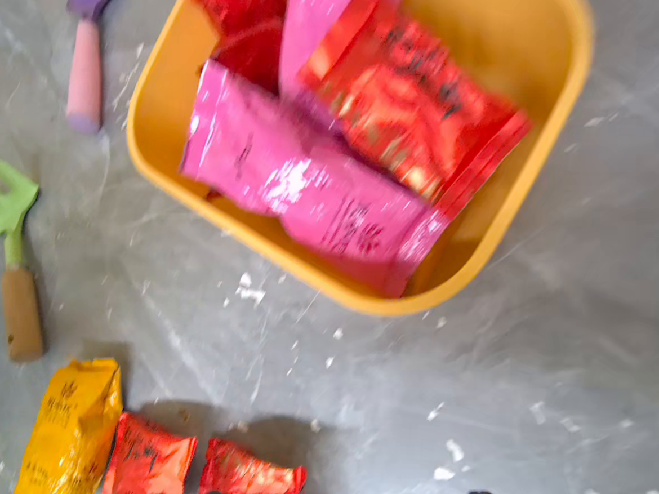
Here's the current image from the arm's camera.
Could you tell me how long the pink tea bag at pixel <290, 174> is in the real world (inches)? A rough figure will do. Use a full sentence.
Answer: End to end, the pink tea bag at pixel <290, 174> spans about 5 inches.
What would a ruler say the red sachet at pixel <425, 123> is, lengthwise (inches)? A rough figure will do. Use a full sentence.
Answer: The true length of the red sachet at pixel <425, 123>, not its pixel size, is 4 inches.
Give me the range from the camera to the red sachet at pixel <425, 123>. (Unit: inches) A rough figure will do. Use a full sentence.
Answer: The distance between the lens and the red sachet at pixel <425, 123> is 7 inches.
